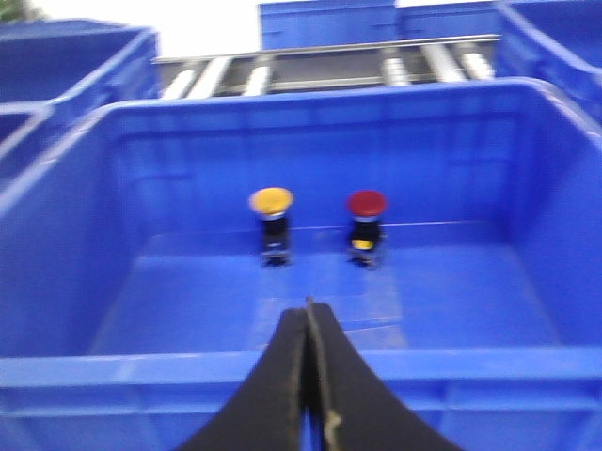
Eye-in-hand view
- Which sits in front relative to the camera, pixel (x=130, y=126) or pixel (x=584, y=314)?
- pixel (x=584, y=314)
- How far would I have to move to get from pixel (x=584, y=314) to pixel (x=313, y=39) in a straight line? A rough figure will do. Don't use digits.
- fifty-one inches
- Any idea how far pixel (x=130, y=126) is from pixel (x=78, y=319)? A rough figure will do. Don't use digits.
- eight inches
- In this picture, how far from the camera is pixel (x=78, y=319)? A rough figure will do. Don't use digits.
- sixteen inches
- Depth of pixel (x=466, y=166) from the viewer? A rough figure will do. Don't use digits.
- nineteen inches
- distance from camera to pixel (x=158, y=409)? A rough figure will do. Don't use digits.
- eight inches
